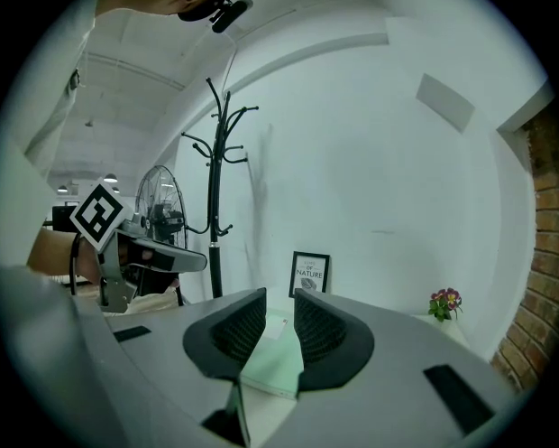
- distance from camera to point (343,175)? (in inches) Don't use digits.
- Nineteen inches.
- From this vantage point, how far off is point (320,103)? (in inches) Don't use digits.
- Twenty inches.
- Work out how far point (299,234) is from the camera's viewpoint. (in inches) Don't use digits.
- Twenty-three inches.
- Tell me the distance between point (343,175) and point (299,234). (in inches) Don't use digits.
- Twelve inches.
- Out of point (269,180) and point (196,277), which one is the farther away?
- Point (196,277).
